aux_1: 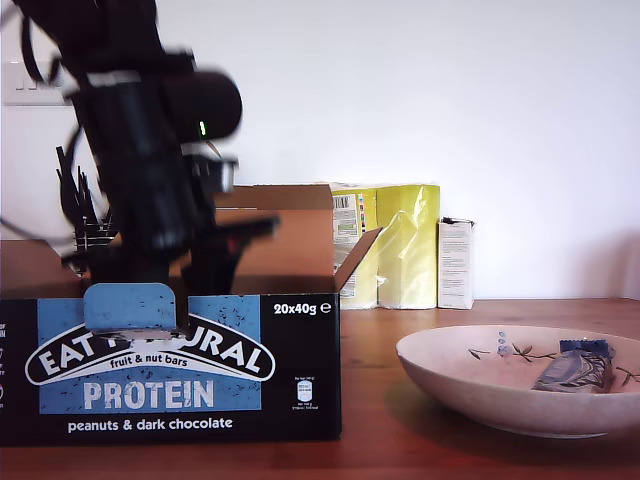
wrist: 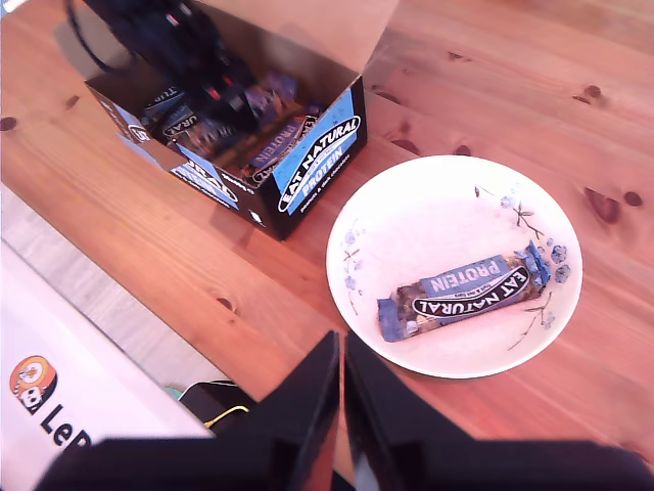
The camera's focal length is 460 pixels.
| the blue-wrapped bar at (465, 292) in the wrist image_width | 1.5 inches. |
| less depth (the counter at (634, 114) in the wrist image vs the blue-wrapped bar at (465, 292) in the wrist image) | The blue-wrapped bar. |
